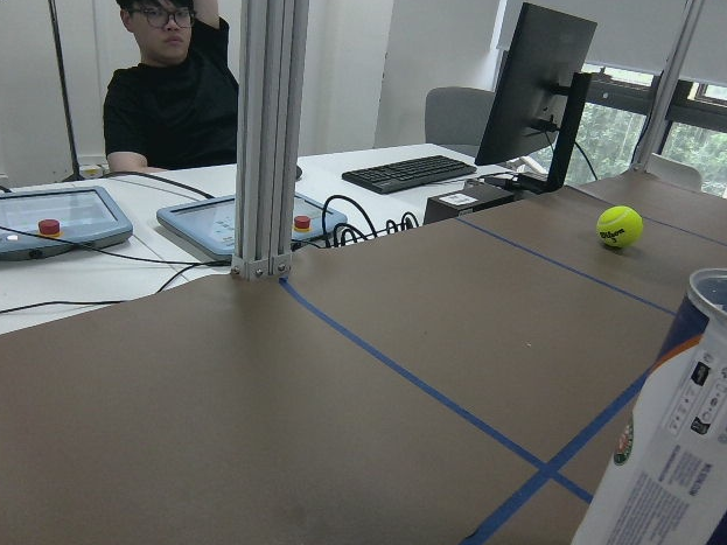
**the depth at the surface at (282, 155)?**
~59.0 centimetres.

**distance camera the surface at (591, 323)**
~64.8 centimetres.

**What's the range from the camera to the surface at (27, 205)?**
~92.0 centimetres.

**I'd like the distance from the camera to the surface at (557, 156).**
~128.8 centimetres.

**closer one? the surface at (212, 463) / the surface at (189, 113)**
The surface at (212, 463).

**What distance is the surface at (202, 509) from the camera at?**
~35.1 centimetres.

